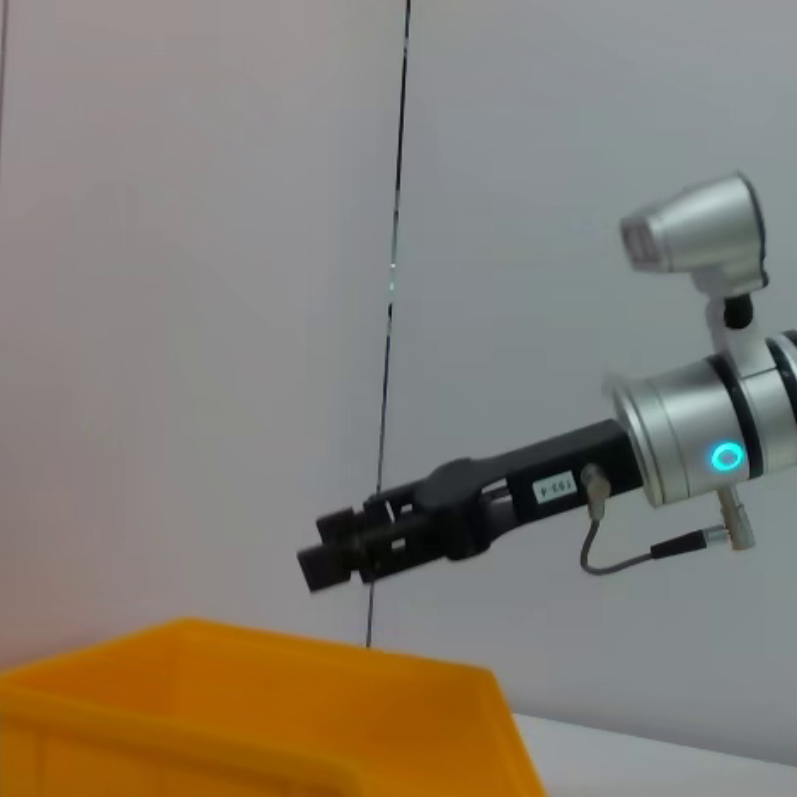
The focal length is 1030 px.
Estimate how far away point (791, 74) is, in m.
0.77
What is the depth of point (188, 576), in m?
0.64
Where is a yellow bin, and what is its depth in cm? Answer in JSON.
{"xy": [373, 750], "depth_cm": 51.2}
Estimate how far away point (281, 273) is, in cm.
70.8
